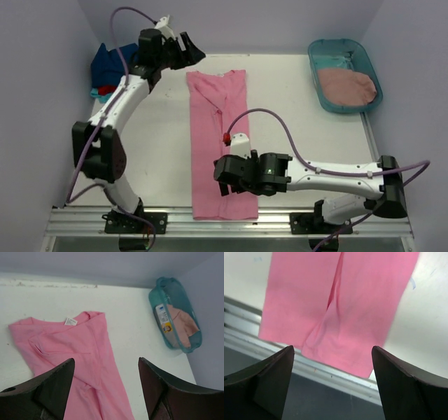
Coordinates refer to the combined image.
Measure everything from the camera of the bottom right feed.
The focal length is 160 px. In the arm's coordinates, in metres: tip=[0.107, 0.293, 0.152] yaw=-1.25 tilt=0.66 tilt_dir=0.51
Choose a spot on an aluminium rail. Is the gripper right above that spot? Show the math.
Aluminium rail: at (323, 371)
Going straight down, the gripper lands at: (345, 323)
Error right in the picture ≈ -0.043 m
Error up in the picture ≈ -0.100 m
Picture right, in the arm's axes = (cos(yaw), sin(yaw)) = (cos(-1.25), sin(-1.25)) = (0.315, -0.949)
Picture up, in the arm's axes = (-sin(yaw), cos(yaw)) = (0.949, 0.315)
Move = error right * picture right + error up * picture up = -0.043 * (0.315, -0.949) + (-0.100) * (0.949, 0.315) = (-0.108, 0.009) m
New position = tip + move = (0.107, 0.293) + (-0.108, 0.009) = (-0.001, 0.302) m
Length of the move = sqrt((-0.108)^2 + 0.009^2) = 0.108 m
Lined up (within 0.02 m)? 0.108 >= 0.02, so no
